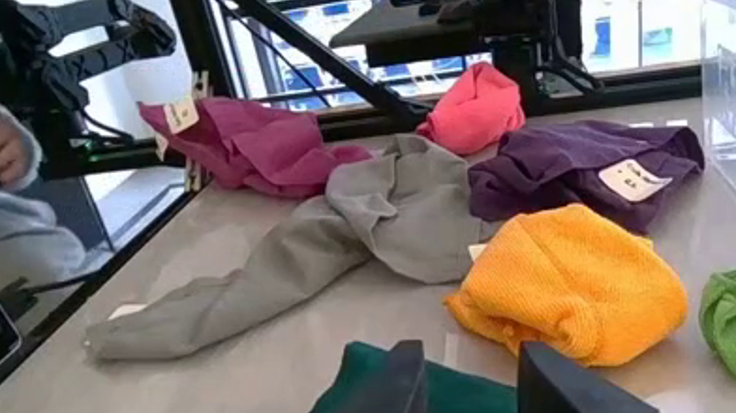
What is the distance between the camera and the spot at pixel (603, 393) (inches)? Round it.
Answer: 3
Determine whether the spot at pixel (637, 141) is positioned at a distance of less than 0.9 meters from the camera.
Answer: yes
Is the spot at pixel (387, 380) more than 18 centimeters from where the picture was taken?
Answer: no
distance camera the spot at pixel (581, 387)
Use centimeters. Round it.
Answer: 8
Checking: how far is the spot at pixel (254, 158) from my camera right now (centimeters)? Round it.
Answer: 64
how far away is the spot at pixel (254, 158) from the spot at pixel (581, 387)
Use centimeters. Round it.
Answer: 59
